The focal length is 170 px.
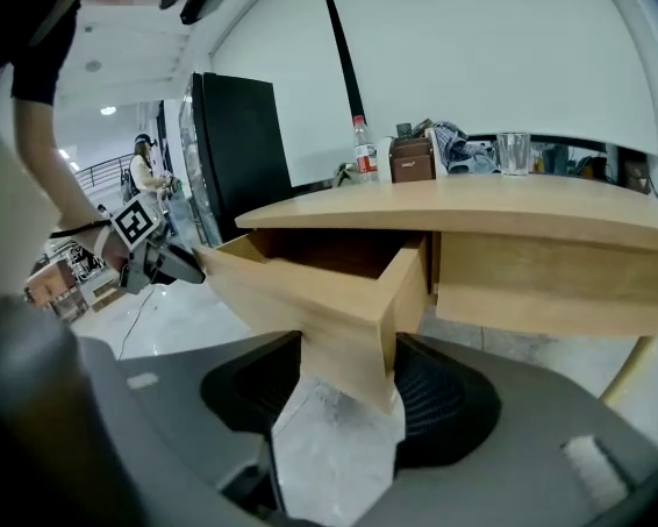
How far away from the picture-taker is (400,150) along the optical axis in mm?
336

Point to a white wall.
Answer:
(496,35)

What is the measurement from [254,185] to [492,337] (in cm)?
103.1

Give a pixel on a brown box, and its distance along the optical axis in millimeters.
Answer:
[412, 163], 316 millimeters

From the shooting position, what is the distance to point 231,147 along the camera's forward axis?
57.4 cm

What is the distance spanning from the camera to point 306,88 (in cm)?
85.0

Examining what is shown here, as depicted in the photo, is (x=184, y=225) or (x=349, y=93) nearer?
(x=349, y=93)

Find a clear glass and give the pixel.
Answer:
(510, 154)

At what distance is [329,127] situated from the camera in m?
0.914

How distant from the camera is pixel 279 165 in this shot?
751mm

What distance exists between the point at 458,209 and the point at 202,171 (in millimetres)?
773

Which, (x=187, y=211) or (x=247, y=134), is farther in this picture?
(x=187, y=211)

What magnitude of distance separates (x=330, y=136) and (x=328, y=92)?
0.939ft

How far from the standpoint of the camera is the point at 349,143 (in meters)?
0.904

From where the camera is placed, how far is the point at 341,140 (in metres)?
0.921

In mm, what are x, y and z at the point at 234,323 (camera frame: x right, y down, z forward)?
(-433, 279, 751)

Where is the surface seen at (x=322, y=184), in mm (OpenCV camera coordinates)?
(-54, -575, 1206)

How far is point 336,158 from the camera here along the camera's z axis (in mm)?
1003

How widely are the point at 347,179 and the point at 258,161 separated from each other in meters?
0.424

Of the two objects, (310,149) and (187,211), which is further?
(187,211)
